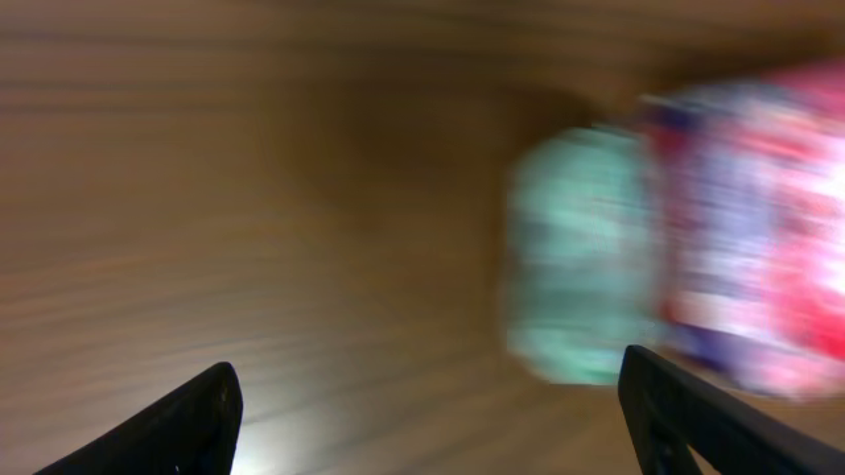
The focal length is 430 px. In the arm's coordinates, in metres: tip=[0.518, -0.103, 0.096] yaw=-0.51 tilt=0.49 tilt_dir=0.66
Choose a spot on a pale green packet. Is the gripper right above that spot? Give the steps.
Pale green packet: pixel (585, 246)
Spot straight below the gripper: (371, 316)
Error right in the picture ~ 0.082 m
Error up in the picture ~ 0.033 m
Picture right, in the arm's axes = (cos(yaw), sin(yaw)) = (cos(-0.51), sin(-0.51)) = (0.873, -0.488)
Picture up, in the arm's axes = (-sin(yaw), cos(yaw)) = (0.488, 0.873)
Move = error right * picture right + error up * picture up = 0.082 * (0.873, -0.488) + 0.033 * (0.488, 0.873) = (0.088, -0.011) m
New position = tip + move = (0.518, -0.103) + (0.088, -0.011) = (0.606, -0.114) m
Distance to move = sqrt(0.088**2 + (-0.011)**2) = 0.089 m
Lined up (within 0.02 m)? 0.089 >= 0.02, so no
